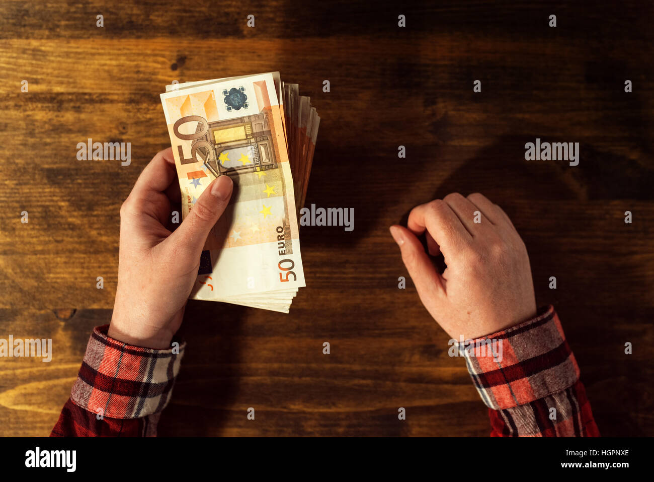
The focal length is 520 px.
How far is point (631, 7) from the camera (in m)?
0.367
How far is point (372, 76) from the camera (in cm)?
36.1
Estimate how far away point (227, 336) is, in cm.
36.2
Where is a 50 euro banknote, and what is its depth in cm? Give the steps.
Location: (257, 193)
Endpoints: (218, 81), (263, 307)
Size in the image = sqrt((263 - 218)^2 + (307 - 81)^2) = 230 px
Physical size: about 14.6 cm
Distance from the camera = focal length * physical size / size in the image = 520 * 14.6 / 230 = 33.0 cm
